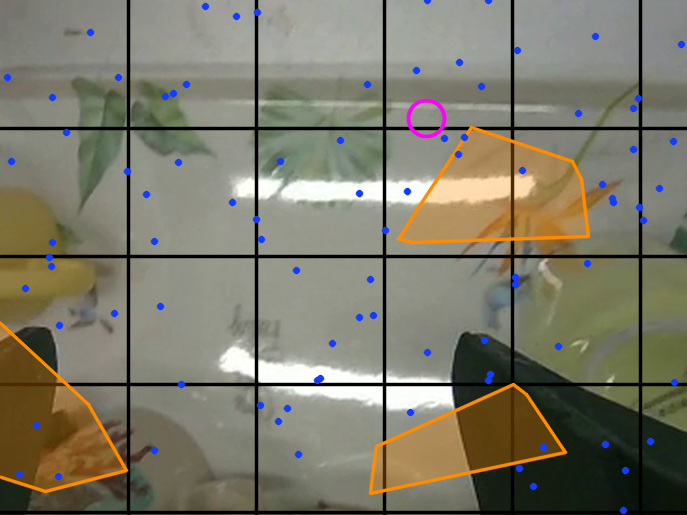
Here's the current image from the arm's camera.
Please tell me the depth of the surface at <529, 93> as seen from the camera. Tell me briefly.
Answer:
The depth is 33.3 centimeters.
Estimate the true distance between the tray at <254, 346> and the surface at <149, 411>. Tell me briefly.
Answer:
About 7.4 centimeters.
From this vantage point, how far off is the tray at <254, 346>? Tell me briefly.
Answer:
Somewhere near 37.6 centimeters.
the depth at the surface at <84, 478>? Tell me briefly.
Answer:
32.5 centimeters from the camera.
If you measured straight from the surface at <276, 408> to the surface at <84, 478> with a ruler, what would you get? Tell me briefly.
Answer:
It comes to 10.0 centimeters.
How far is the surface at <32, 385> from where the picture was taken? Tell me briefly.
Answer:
Estimated at 12.9 centimeters.
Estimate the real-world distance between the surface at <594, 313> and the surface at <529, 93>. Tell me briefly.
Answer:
About 13.7 centimeters, straight-line.
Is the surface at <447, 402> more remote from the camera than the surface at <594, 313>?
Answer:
yes
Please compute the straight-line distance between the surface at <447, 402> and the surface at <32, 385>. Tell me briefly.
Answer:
~25.1 centimeters
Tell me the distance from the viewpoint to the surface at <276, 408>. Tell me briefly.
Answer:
The camera is 37.5 centimeters from the surface at <276, 408>.
